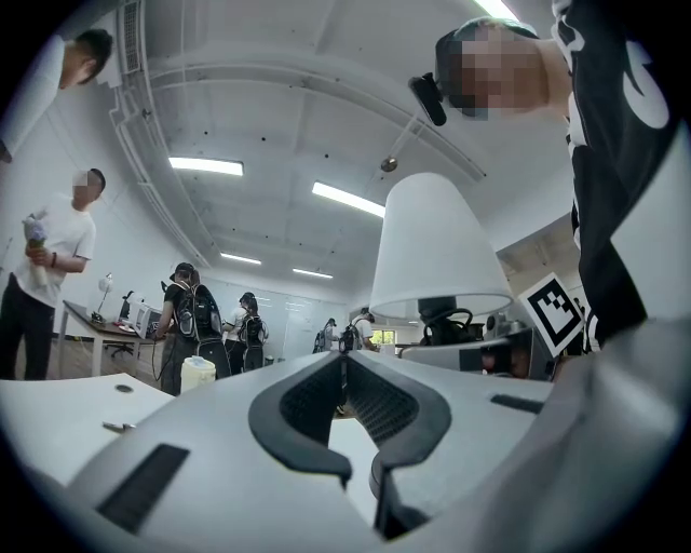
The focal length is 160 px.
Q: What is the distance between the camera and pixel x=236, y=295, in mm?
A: 4485
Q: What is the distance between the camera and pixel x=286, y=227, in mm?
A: 3936
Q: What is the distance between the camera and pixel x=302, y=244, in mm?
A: 4671
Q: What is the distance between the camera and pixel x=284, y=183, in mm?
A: 2648
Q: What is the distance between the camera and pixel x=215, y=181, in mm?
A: 2461
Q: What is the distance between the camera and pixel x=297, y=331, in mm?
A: 4884
